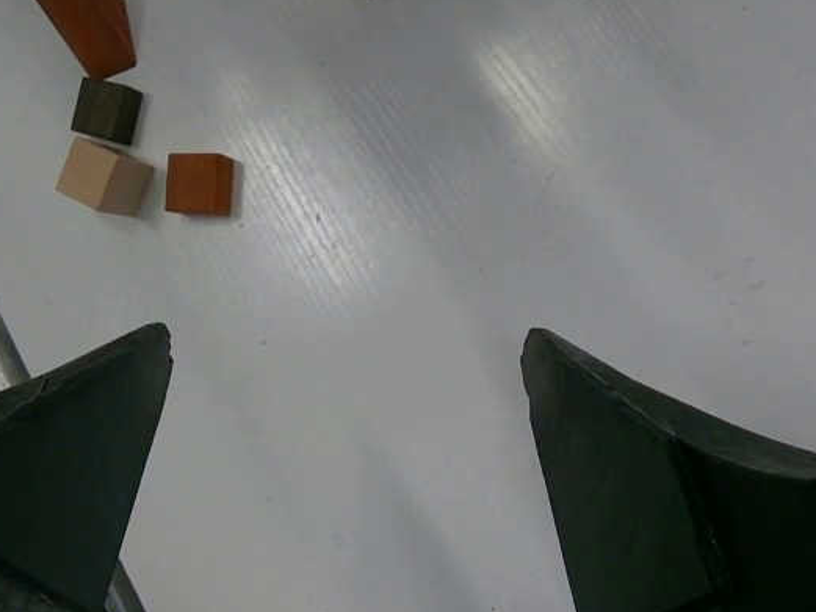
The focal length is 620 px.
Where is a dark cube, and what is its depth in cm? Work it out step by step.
Location: (108, 107)
Edge pixels: (78, 104), (137, 118)
Size in pixels = sqrt((137 - 78)**2 + (118 - 104)**2) = 61 px
True size ~ 3.2 cm
Depth = focal length * true size / size in pixels = 620 * 3.2 / 61 = 32.5 cm
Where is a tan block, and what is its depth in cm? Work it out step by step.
Location: (101, 177)
Edge pixels: (93, 208), (116, 150)
Size in pixels = sqrt((116 - 93)**2 + (208 - 150)**2) = 62 px
True size ~ 3.1 cm
Depth = focal length * true size / size in pixels = 620 * 3.1 / 62 = 31.0 cm
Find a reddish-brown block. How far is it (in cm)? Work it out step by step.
Location: (199, 177)
Edge pixels: (168, 182), (232, 185)
Size in pixels = sqrt((232 - 168)**2 + (185 - 182)**2) = 64 px
True size ~ 3.2 cm
Depth = focal length * true size / size in pixels = 620 * 3.2 / 64 = 31.0 cm
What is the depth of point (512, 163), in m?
0.274
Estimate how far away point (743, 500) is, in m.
0.061
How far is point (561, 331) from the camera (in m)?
0.265
